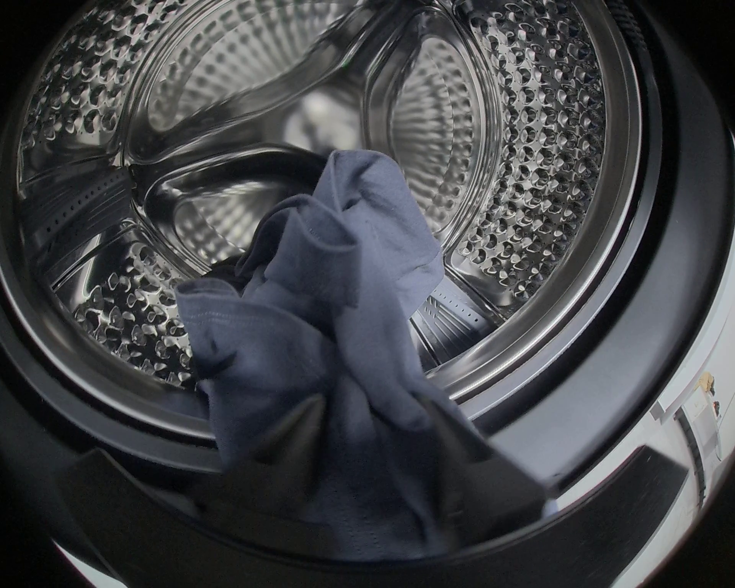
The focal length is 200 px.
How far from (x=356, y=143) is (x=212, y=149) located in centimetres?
16.0

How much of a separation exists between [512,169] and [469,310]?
0.21 meters

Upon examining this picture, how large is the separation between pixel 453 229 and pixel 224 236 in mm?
344

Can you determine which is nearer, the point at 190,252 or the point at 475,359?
the point at 475,359

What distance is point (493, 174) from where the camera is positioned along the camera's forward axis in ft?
0.80

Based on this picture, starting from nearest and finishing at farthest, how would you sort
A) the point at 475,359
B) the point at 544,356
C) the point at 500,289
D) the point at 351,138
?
the point at 544,356 → the point at 475,359 → the point at 351,138 → the point at 500,289

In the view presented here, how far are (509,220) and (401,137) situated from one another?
0.598 feet

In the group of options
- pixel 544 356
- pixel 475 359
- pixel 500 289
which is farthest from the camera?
pixel 500 289

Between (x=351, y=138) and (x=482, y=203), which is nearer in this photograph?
(x=351, y=138)

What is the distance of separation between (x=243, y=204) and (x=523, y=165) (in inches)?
14.43

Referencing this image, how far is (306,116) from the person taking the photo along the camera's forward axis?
0.16 m

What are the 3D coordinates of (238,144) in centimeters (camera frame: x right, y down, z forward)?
(-13.6, -15.7, 15.6)

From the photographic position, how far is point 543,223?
0.19 meters

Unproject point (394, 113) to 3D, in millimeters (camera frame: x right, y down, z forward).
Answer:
(31, -203, 177)

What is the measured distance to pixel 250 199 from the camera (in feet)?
0.66

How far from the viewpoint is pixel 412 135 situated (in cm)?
20.5

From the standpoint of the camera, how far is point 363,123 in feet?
0.58

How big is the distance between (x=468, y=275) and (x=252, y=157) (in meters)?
0.32

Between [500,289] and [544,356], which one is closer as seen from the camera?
[544,356]

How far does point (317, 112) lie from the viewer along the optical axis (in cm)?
15.9

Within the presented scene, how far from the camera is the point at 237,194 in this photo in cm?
19.4

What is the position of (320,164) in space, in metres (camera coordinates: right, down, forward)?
(-0.049, -0.137, 0.186)

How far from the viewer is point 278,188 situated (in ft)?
0.66
